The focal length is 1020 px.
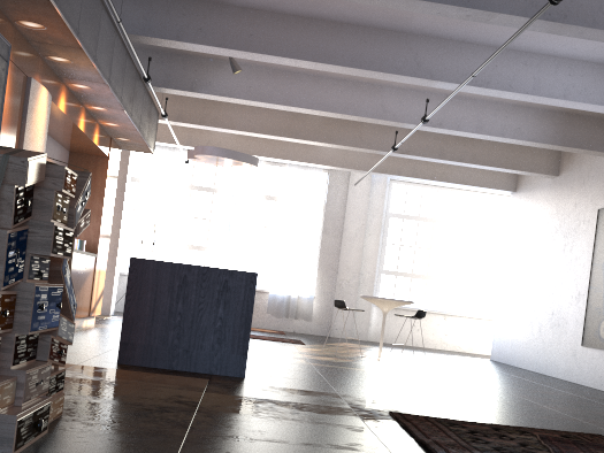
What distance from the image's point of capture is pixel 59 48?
9351 millimetres

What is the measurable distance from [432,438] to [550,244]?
39.8ft

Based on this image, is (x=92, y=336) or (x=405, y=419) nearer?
(x=405, y=419)

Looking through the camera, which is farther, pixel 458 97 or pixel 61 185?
pixel 458 97

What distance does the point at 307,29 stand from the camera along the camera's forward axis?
1181cm

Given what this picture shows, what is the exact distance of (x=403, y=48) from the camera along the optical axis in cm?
1186

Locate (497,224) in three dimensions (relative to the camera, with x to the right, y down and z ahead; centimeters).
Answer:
(457, -5, 2364)

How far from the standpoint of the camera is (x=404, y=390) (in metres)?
9.94

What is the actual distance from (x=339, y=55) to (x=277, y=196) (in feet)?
37.8

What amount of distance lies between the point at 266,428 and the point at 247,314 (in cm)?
338

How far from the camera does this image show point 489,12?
29.5ft

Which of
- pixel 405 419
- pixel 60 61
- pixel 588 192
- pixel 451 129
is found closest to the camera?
pixel 405 419

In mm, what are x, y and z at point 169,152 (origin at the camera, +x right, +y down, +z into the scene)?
(-2915, -1624, 23025)

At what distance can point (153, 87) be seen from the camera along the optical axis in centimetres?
1471

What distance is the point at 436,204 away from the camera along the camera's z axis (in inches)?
929

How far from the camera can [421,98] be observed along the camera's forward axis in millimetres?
14801

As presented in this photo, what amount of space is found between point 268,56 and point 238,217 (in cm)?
1138

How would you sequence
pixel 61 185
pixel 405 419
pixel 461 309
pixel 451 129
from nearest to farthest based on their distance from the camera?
pixel 61 185 < pixel 405 419 < pixel 451 129 < pixel 461 309

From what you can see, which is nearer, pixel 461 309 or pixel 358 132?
pixel 358 132

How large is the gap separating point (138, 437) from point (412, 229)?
61.8ft

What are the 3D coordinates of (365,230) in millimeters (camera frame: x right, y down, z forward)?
(1441, 95, 23174)

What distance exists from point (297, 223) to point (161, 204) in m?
3.04

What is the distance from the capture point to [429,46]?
11872 mm
